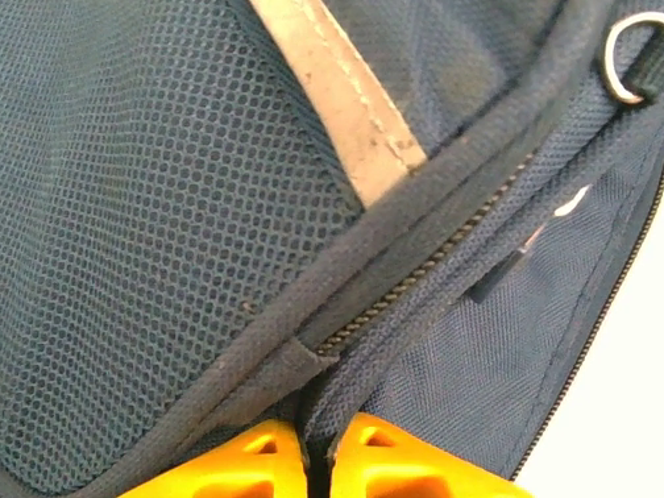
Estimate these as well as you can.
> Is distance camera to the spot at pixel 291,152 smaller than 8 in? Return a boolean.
true
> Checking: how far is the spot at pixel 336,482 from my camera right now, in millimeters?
67 mm or so.
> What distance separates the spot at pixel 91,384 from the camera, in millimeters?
Roughly 90 mm from the viewpoint.
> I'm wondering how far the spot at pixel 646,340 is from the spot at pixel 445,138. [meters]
roughly 0.195 m
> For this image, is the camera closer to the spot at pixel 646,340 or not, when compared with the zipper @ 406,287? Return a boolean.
false
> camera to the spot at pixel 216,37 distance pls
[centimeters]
8.7 cm.
